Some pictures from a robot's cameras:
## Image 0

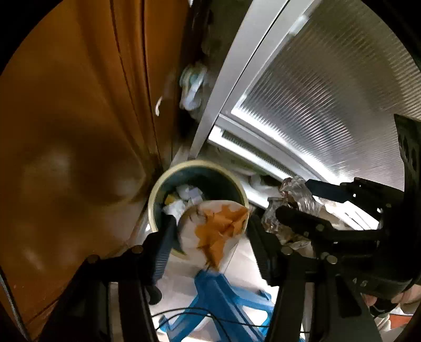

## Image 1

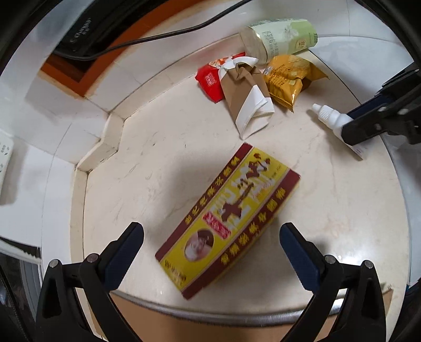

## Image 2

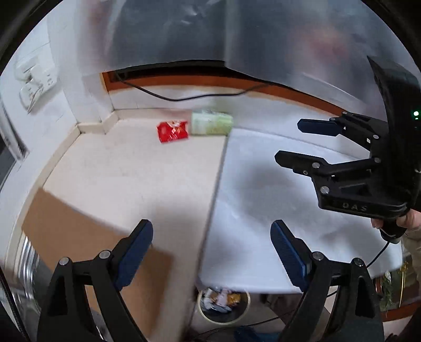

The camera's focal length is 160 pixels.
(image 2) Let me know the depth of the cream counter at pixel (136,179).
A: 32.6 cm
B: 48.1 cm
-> A
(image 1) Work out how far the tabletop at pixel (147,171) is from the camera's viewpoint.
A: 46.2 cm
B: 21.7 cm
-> B
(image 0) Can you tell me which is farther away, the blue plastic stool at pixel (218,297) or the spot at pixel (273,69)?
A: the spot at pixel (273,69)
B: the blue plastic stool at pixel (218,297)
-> B
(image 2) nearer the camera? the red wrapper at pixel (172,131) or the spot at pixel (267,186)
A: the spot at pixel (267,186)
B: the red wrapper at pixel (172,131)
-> A
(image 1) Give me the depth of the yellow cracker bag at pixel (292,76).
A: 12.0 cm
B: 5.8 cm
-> A
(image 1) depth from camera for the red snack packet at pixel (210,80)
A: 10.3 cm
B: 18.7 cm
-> B
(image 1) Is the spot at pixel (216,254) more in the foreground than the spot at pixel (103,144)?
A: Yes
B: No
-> A
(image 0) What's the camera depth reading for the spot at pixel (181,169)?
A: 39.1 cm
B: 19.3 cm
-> A
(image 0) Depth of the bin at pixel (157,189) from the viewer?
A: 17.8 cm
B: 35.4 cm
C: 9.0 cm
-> B
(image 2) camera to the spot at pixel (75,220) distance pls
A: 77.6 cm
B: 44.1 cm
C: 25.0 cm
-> C
